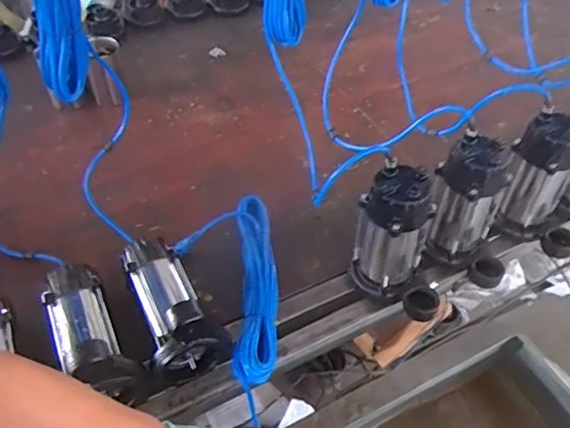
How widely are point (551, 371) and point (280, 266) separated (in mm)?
471

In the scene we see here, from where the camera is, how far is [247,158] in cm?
107.9

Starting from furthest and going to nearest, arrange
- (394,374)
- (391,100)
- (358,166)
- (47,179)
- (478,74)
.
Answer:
(478,74) > (391,100) > (358,166) > (47,179) > (394,374)

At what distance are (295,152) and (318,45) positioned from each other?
427 millimetres

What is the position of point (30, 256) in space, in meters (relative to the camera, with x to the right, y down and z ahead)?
(-0.449, 0.075, 0.882)

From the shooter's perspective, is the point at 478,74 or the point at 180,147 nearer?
the point at 180,147

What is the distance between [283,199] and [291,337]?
0.309m

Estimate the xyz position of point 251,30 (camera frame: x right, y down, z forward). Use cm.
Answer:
(-9.2, -49.5, 135.5)

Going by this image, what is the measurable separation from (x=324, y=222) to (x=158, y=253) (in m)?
0.340

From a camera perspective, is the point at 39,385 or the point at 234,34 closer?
the point at 39,385

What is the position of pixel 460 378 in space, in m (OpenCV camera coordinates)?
(0.305, 0.285, 0.885)

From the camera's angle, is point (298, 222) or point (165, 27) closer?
point (298, 222)

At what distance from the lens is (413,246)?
0.830 metres

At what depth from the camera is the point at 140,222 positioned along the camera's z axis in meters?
0.970

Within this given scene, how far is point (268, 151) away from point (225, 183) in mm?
131

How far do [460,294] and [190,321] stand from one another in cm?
125.8

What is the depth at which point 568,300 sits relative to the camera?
1.666 m

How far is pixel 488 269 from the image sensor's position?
0.884m

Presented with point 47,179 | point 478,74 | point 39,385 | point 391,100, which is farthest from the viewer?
point 478,74

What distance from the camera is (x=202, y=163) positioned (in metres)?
1.058

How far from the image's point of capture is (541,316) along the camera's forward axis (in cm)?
164.7

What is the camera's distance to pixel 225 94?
4.048ft

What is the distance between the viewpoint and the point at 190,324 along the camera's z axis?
67.2 centimetres
